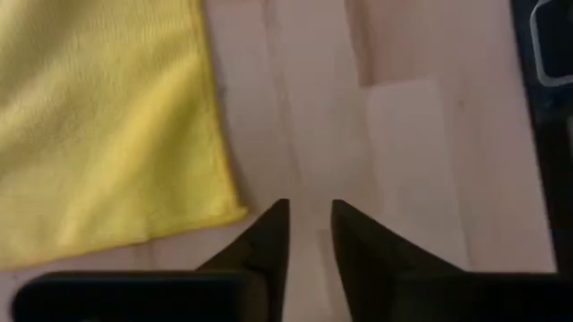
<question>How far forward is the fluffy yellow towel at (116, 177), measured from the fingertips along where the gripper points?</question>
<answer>35 mm in the pointing direction.</answer>
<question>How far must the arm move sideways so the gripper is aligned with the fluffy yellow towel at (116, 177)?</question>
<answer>I'd say 96 mm left.</answer>
